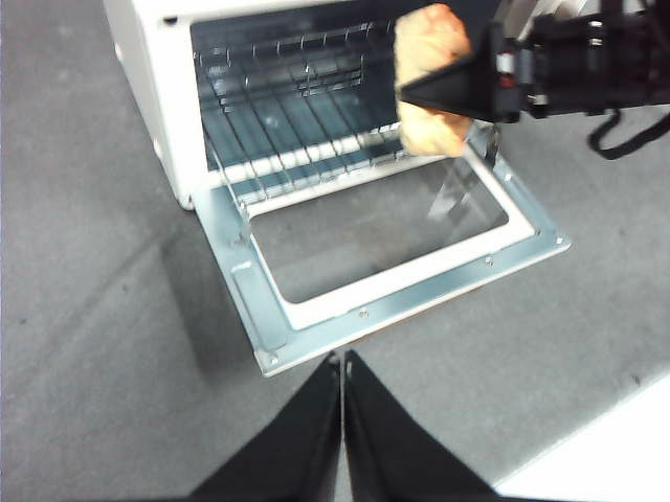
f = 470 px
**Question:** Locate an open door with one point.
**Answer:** 419,283

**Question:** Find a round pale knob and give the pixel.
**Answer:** round pale knob not found

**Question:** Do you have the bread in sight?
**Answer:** yes

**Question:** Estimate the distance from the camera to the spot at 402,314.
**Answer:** 355 millimetres

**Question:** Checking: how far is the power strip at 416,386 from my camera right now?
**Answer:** not in view

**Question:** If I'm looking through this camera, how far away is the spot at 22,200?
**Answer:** 401 millimetres

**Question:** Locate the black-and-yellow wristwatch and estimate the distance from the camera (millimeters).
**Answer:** no black-and-yellow wristwatch in this image

